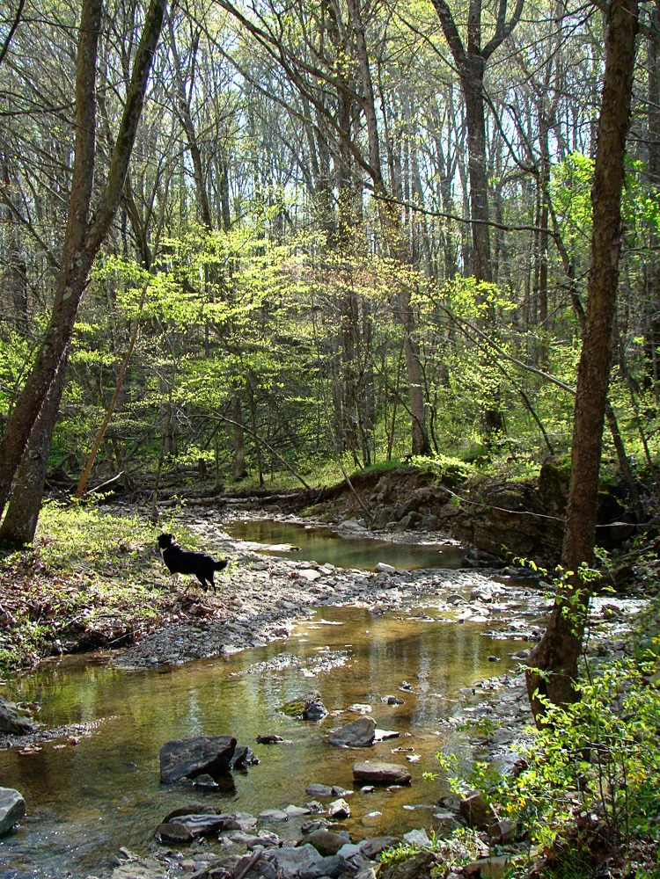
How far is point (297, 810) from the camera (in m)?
4.199
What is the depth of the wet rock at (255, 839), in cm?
382.0
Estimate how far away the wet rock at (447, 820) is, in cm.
395.5
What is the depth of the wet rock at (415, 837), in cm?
371.5
